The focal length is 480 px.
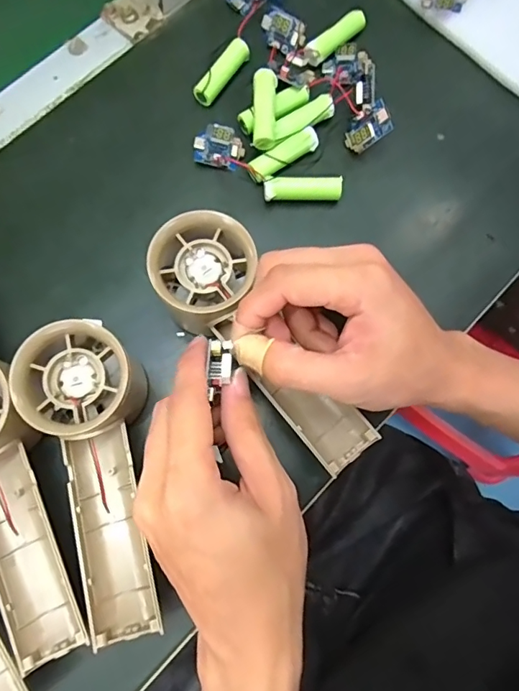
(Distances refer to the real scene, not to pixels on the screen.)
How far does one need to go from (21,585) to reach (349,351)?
0.660ft

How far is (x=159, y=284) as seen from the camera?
0.814 ft

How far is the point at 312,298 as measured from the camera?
216 mm

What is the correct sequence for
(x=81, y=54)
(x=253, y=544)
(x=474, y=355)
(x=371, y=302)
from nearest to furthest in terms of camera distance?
(x=253, y=544) < (x=371, y=302) < (x=474, y=355) < (x=81, y=54)

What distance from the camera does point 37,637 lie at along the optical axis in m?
0.23

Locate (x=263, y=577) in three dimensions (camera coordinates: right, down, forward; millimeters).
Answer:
(2, 94, 194)

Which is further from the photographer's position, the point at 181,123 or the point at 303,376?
the point at 181,123

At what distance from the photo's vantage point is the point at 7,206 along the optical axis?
0.32 meters

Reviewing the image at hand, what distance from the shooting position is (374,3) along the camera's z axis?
35.8 cm

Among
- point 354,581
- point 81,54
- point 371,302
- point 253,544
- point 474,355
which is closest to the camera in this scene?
point 253,544

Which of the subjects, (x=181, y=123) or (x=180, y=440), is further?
(x=181, y=123)

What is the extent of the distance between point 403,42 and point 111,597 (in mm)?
409

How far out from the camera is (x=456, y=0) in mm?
340

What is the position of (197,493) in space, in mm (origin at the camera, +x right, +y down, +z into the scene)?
(-24, 58, 186)

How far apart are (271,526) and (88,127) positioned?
28.8 centimetres

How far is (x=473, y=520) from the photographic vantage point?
39.0 centimetres

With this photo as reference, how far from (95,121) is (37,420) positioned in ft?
0.71

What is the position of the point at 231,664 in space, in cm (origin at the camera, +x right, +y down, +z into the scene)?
(-1.2, 13.8, 20.6)

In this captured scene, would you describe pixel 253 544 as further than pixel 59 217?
No

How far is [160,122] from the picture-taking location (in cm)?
33.2

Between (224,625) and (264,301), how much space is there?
0.461 ft

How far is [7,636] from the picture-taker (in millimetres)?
228

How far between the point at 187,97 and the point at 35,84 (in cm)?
10.7
